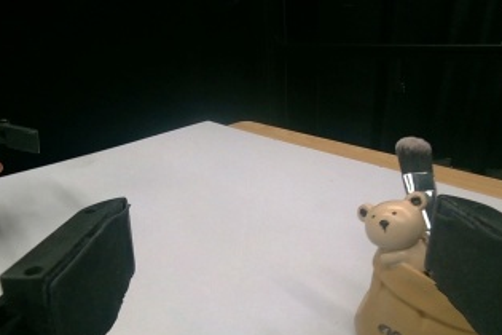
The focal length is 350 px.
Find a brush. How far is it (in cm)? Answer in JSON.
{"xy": [413, 150], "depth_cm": 20.5}
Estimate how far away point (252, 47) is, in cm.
142.0
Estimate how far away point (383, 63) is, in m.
1.467
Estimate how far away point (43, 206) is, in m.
0.422
